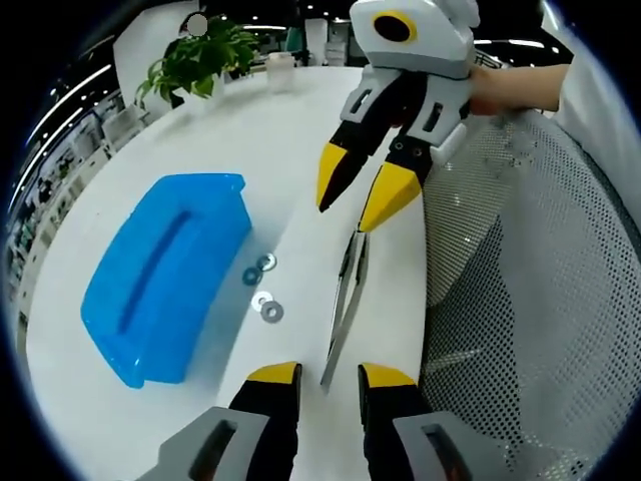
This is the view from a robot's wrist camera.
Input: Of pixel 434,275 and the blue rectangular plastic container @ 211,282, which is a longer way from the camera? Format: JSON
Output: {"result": "pixel 434,275"}
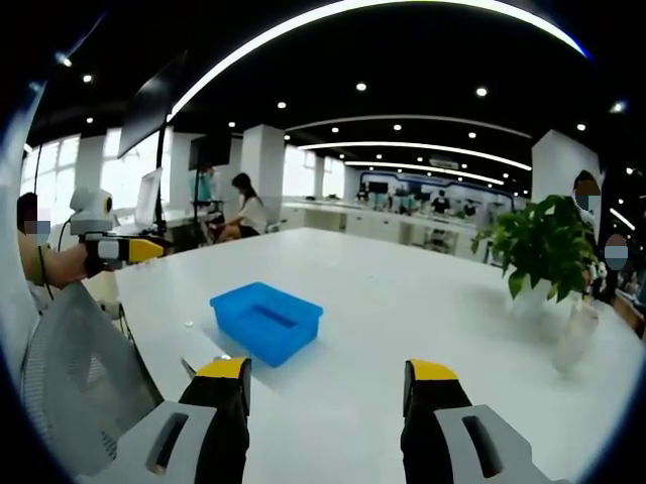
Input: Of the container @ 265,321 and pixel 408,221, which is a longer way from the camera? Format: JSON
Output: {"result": "pixel 408,221"}
